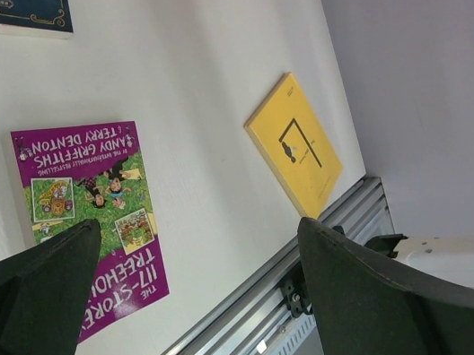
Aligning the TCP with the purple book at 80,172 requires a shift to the left.
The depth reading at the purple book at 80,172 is 334mm.
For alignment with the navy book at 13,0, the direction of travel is left.
